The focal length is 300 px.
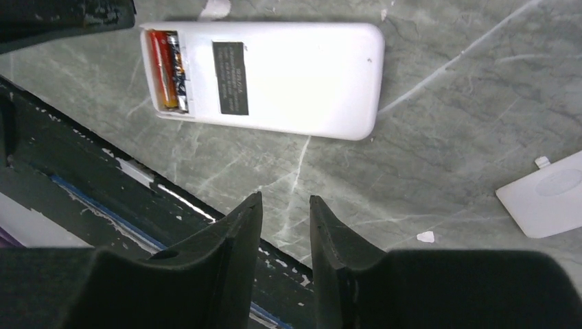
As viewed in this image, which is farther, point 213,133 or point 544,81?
point 213,133

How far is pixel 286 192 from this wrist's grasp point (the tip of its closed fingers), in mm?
46

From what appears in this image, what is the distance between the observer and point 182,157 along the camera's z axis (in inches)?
8.26

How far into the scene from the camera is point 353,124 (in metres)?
0.144

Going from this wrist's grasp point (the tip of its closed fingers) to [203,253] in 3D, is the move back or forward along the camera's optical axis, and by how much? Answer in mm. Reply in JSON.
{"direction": "back", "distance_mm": 73}

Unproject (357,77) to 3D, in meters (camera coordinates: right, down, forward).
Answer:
(0.028, -0.039, 0.134)

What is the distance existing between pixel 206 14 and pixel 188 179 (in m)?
0.112

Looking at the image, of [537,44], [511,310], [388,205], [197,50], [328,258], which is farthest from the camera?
[388,205]

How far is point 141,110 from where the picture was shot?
204mm

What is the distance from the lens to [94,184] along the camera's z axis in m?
0.250

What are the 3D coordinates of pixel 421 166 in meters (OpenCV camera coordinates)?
(0.068, 0.002, 0.160)

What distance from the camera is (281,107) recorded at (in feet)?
0.496

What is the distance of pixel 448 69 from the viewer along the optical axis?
5.41 inches

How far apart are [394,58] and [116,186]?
0.756 feet

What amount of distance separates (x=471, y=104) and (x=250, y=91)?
108 millimetres

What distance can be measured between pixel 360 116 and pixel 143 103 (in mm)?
148

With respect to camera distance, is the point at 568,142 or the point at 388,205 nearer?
the point at 568,142

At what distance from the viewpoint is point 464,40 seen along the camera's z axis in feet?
0.430

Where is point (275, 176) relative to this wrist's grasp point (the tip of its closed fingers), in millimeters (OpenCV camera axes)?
(-8, -10, 43)

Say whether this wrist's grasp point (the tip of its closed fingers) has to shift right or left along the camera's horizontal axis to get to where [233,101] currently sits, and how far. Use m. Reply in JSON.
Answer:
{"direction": "left", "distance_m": 0.027}

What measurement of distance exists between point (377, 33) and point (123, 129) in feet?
0.614

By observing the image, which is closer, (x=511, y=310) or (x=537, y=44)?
(x=511, y=310)

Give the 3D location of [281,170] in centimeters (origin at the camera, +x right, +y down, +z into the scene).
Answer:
(-1.0, 0.5, 18.9)

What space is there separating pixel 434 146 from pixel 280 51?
92mm

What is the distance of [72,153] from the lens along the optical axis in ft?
0.798

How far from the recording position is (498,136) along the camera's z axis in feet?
0.468

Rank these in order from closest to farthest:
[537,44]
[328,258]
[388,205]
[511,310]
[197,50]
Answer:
[511,310]
[328,258]
[537,44]
[197,50]
[388,205]
